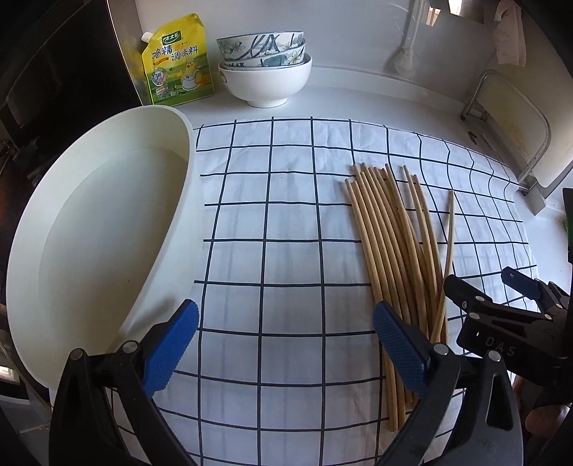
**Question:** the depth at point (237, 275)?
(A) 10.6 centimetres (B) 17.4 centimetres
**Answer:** B

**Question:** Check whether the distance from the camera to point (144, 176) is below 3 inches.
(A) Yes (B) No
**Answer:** B

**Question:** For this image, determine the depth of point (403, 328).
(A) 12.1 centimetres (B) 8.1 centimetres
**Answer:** B

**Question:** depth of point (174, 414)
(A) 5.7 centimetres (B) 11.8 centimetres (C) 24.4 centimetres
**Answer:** B

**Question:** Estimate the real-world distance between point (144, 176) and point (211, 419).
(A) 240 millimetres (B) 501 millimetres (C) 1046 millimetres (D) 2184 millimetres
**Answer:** A

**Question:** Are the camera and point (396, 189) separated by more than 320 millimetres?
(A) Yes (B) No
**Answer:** B

